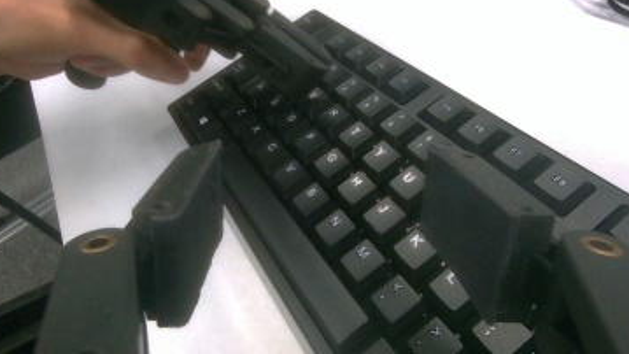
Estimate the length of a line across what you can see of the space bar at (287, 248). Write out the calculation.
Actual size ≈ 1.6 cm
Endpoints: (274, 258), (304, 237)
Size in the image = √((304 − 274)² + (258 − 237)²) = 37 px
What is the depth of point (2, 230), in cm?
113.8
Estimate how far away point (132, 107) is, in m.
0.293
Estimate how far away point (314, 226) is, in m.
0.167
